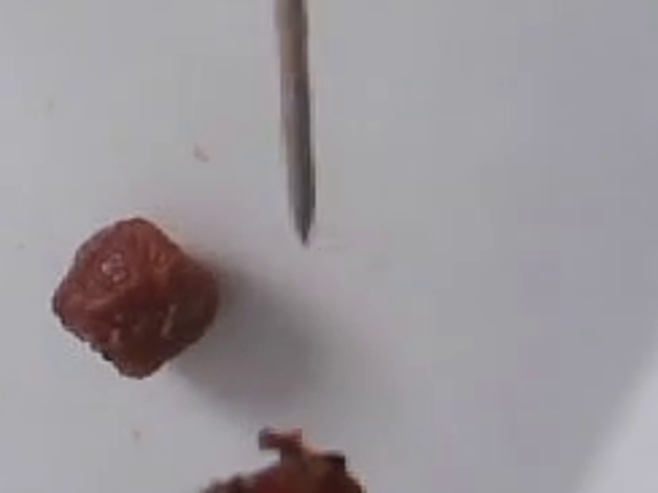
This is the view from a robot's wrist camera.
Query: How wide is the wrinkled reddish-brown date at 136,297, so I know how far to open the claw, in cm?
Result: Approximately 2.5 cm.
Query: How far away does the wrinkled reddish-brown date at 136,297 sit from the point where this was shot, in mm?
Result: Approximately 219 mm.
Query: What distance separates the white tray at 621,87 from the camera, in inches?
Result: Approximately 8.6 in.
